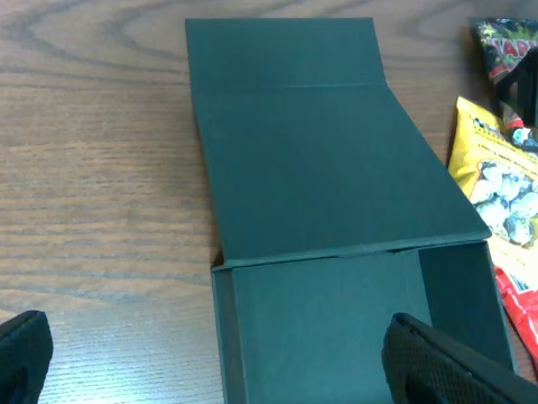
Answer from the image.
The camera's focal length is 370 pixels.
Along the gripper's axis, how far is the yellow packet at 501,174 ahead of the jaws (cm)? 24.0 cm.
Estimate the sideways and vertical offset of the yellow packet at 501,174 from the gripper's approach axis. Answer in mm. Right by 264 mm, down by 51 mm.
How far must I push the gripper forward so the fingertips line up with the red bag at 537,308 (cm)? 17.7 cm.
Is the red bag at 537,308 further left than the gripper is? No.
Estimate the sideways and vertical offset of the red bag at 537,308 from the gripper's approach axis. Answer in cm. Right by 28.7 cm, down by 15.3 cm.
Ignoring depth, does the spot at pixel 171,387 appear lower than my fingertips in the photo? Yes.
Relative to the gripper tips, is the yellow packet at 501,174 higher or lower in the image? Higher.
